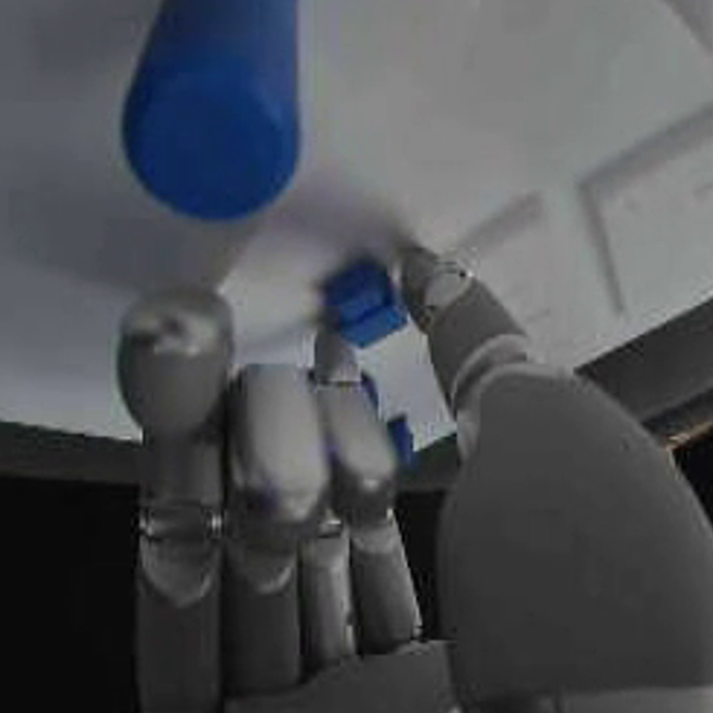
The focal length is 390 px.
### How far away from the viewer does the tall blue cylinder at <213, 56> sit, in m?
In this image, the depth of the tall blue cylinder at <213, 56> is roughly 0.03 m.

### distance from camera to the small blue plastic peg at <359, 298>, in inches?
The distance between the lens and the small blue plastic peg at <359, 298> is 5 in.

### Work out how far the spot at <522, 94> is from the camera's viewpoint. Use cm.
The depth of the spot at <522, 94> is 9 cm.

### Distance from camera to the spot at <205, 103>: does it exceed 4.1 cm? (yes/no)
no

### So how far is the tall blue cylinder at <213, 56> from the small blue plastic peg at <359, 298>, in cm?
The small blue plastic peg at <359, 298> lies at a distance from the tall blue cylinder at <213, 56> of about 10 cm.

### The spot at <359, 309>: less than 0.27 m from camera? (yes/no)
yes

